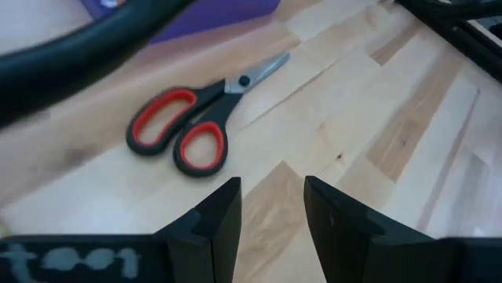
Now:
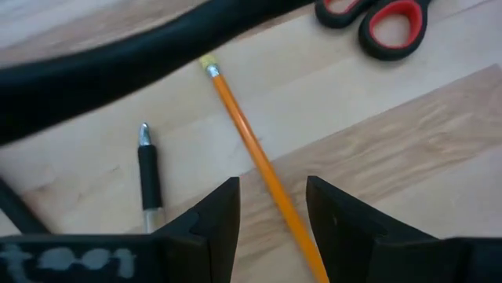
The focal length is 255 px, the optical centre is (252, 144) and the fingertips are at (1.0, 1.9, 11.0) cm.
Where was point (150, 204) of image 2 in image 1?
out of view
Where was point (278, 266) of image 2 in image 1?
out of view
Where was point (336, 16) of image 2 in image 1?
[148, 145]
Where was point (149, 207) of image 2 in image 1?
out of view
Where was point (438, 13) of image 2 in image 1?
[234, 127]
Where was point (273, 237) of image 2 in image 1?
out of view
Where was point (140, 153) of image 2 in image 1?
out of view
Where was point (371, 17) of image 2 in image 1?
[181, 142]
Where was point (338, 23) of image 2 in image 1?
[152, 151]
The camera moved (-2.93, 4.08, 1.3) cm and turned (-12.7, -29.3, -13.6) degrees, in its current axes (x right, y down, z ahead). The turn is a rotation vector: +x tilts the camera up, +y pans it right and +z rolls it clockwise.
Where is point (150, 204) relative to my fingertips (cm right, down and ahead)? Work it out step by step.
Same point in image 1: out of view, so can't triangulate
Depth by eye ≈ 15.2 cm
Right of the camera = (x − centre x) × depth ÷ focal length = (150 − 252) × 15.2 ÷ 255 = -6.1 cm
Down from the camera = (y − centre y) × depth ÷ focal length = (204 − 144) × 15.2 ÷ 255 = 3.6 cm
Offset = (right, down, depth) − fingertips = (-6.1, 3.6, 15.2) − (1.0, 1.9, 11.0) = (-7.1, 1.7, 4.2) cm
Would the fingertips close on that exact spot? no
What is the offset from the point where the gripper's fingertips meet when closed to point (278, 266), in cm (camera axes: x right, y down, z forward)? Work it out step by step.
Same point in image 1: out of view, so can't triangulate
Depth by eye ≈ 14.7 cm
Right of the camera = (x − centre x) × depth ÷ focal length = (278 − 252) × 14.7 ÷ 255 = 1.5 cm
Down from the camera = (y − centre y) × depth ÷ focal length = (266 − 144) × 14.7 ÷ 255 = 7.0 cm
Offset = (right, down, depth) − fingertips = (1.5, 7.0, 14.7) − (1.0, 1.9, 11.0) = (0.5, 5.1, 3.7) cm
Would the fingertips close on that exact spot? no
